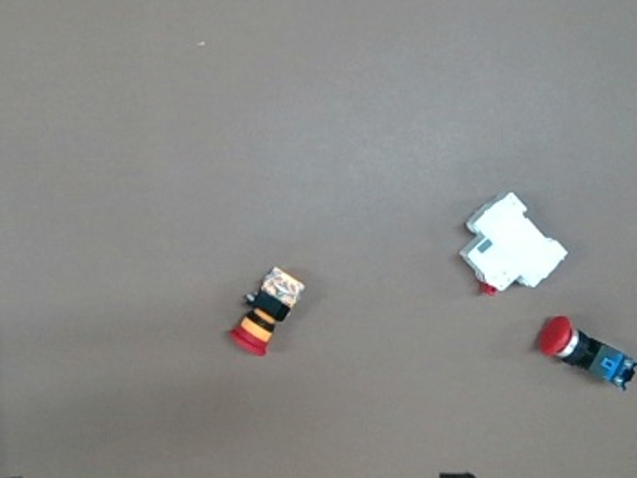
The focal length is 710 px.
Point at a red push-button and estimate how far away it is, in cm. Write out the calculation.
Location: (585, 346)
Opposite edges: (541, 330), (633, 372)
Size in the image = √((633 - 541)² + (372 - 330)²) = 101 px
Physical size ≈ 8.4 cm
Distance from the camera = focal length · physical size / size in the image = 710 · 8.4 / 101 = 59.0 cm
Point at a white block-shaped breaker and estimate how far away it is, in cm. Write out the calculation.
Location: (512, 244)
Opposite edges: (474, 213), (538, 283)
Size in the image = √((538 - 474)² + (283 - 213)²) = 95 px
Physical size ≈ 8.3 cm
Distance from the camera = focal length · physical size / size in the image = 710 · 8.3 / 95 = 62.0 cm
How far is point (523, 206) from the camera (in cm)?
61.5
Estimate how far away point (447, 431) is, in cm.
64.9
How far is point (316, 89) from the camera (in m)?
0.646
